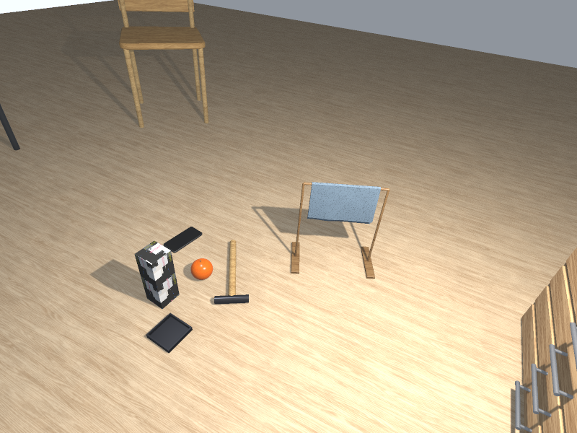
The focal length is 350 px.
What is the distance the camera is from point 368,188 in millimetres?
1128

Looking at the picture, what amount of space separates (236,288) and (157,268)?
0.29 meters

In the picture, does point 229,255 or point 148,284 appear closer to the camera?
point 148,284

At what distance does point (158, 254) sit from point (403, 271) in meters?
0.86

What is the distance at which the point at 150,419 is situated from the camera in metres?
0.87

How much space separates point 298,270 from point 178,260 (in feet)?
1.44

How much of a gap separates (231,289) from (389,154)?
1313 millimetres

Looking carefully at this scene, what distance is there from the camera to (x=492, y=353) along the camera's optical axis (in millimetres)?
1076

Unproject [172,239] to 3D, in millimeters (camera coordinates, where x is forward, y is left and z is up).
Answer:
(1361, 444, -90)

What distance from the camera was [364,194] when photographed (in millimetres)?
1141

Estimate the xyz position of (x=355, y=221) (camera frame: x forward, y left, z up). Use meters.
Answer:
(1.232, -0.234, -0.019)

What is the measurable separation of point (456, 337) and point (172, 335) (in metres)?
0.88

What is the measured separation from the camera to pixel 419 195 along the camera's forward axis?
1732 millimetres

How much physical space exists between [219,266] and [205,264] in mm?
91

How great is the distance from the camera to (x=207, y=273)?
1195 mm

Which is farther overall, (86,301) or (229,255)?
(229,255)

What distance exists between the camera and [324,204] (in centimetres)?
116.9

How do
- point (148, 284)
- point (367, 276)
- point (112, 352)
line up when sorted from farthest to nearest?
point (367, 276) > point (148, 284) > point (112, 352)

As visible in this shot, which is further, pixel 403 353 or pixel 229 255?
pixel 229 255

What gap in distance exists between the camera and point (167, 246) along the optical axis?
1331 mm

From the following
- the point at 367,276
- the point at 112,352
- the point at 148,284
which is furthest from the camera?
the point at 367,276

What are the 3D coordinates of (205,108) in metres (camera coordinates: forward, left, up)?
(2.149, 0.505, 0.653)

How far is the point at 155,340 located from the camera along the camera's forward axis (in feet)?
3.35
